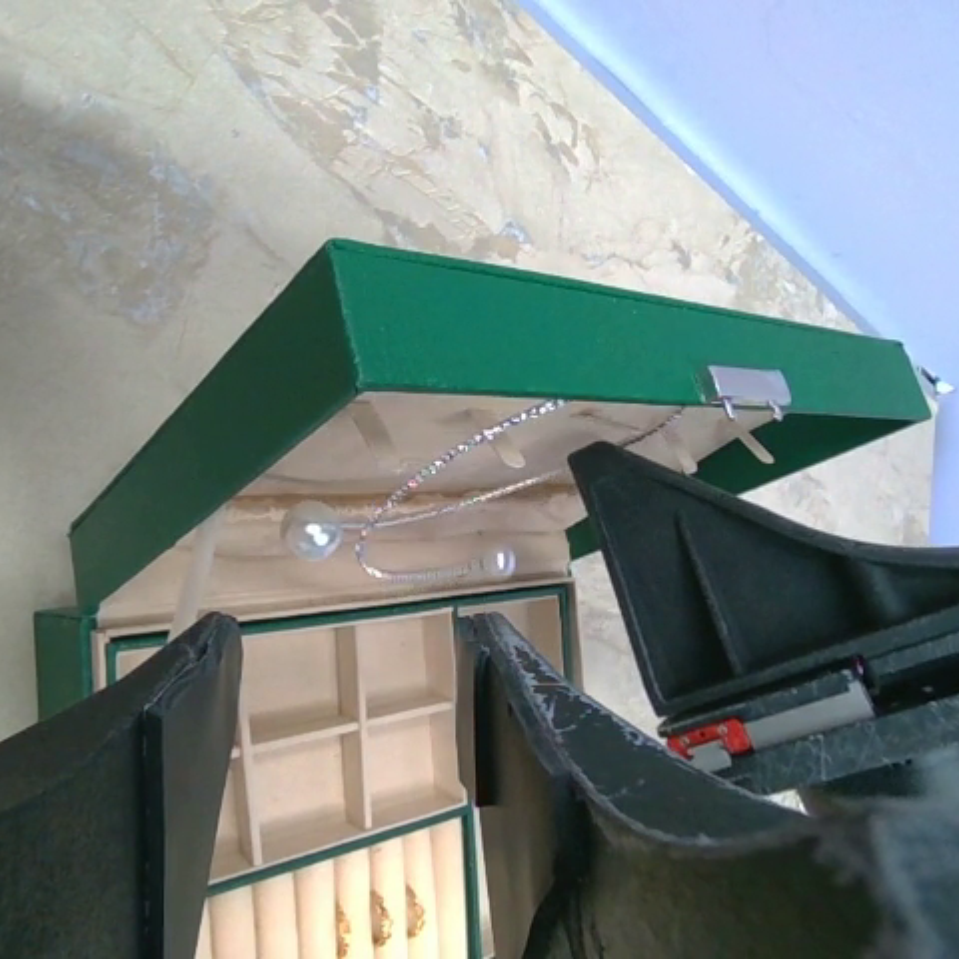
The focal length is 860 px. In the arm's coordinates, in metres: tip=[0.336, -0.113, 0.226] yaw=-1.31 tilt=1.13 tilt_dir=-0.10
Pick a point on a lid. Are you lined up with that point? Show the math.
Lid: pixel (406, 348)
Spot straight below the gripper: (74, 636)
Offset right in the image ~ 0.003 m
Offset up in the image ~ 0.050 m
Image right, in the arm's axes = (cos(yaw), sin(yaw)) = (cos(-1.31), sin(-1.31)) = (0.258, -0.966)
Image up, in the arm's axes = (-sin(yaw), cos(yaw)) = (0.966, 0.258)
Move = offset right * image right + offset up * image up = 0.003 * (0.258, -0.966) + 0.050 * (0.966, 0.258) = (0.049, 0.010) m
New position = tip + move = (0.336, -0.113) + (0.049, 0.010) = (0.385, -0.103) m
Distance to move = sqrt(0.049**2 + 0.010**2) = 0.050 m
Lined up (within 0.02 m)? 0.050 >= 0.02, so no
